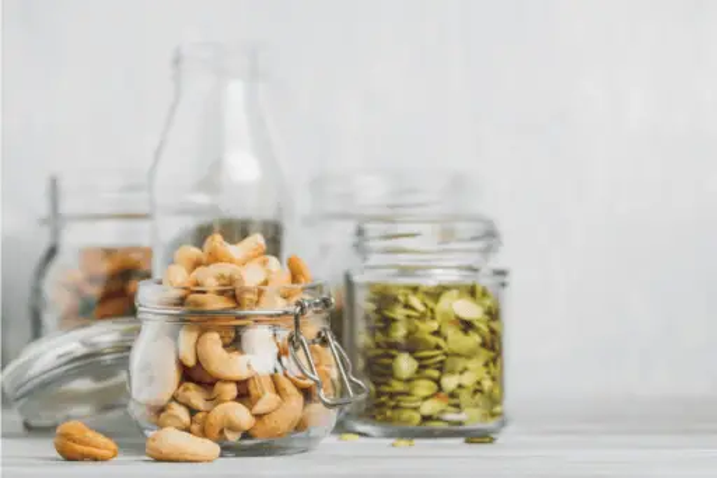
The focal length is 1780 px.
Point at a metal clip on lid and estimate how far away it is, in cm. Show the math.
Position in the image: (335, 352)
Opposite edges: (297, 302), (347, 404)
Apparent size = √((347 - 297)² + (404 - 302)²) = 114 px
Physical size ≈ 4.6 cm
Depth = focal length × physical size / apparent size = 1780 × 4.6 / 114 = 71.8 cm
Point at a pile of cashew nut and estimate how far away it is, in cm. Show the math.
Position in the image: (230, 355)
Opposite edges: (219, 234), (235, 440)
Apparent size = √((235 - 219)² + (440 - 234)²) = 207 px
Physical size ≈ 8.1 cm
Depth = focal length × physical size / apparent size = 1780 × 8.1 / 207 = 69.7 cm
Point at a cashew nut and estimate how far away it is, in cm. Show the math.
Position in the image: (179, 446)
Opposite edges: (147, 443), (220, 452)
Apparent size = √((220 - 147)² + (452 - 443)²) = 74 px
Physical size ≈ 2.8 cm
Depth = focal length × physical size / apparent size = 1780 × 2.8 / 74 = 67.4 cm
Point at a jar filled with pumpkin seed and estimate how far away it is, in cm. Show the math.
Position in the image: (426, 328)
Opposite edges: (423, 216), (429, 435)
Apparent size = √((429 - 423)² + (435 - 216)²) = 219 px
Physical size ≈ 9.2 cm
Depth = focal length × physical size / apparent size = 1780 × 9.2 / 219 = 74.8 cm
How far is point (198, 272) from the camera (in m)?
0.71
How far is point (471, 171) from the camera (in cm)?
84.2
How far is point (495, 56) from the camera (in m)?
0.84
